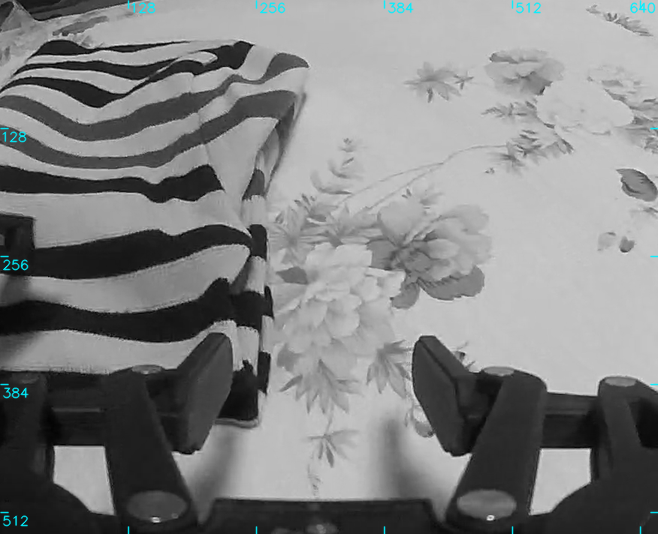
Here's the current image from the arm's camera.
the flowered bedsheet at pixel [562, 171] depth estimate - 26.6 cm
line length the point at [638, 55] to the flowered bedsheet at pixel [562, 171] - 14.8 cm
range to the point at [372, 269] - 23.7 cm
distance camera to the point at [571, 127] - 28.9 cm
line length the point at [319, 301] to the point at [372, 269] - 2.8 cm
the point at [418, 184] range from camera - 27.1 cm
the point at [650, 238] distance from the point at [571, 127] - 9.0 cm
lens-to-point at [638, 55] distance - 32.6 cm
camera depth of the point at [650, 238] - 22.9 cm
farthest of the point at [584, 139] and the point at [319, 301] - the point at [584, 139]
